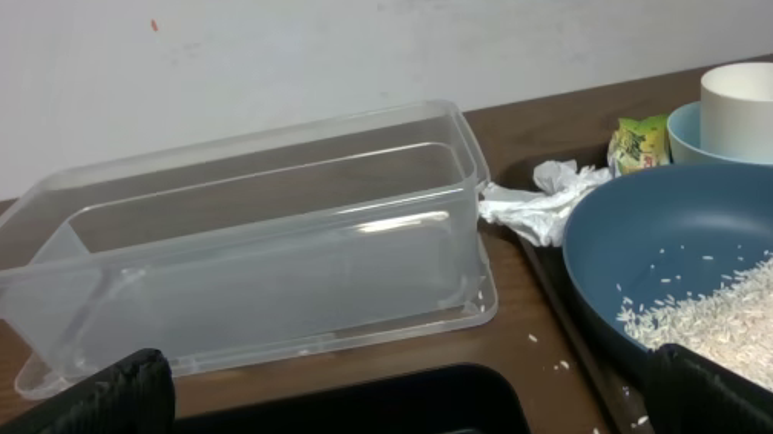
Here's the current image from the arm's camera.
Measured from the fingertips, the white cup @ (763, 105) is 0.351 m away.
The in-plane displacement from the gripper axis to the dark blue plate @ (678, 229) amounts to 0.192 m to the right and 0.101 m down.
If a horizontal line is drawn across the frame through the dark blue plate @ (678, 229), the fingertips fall below it.
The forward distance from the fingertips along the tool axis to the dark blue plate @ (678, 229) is 0.232 m.
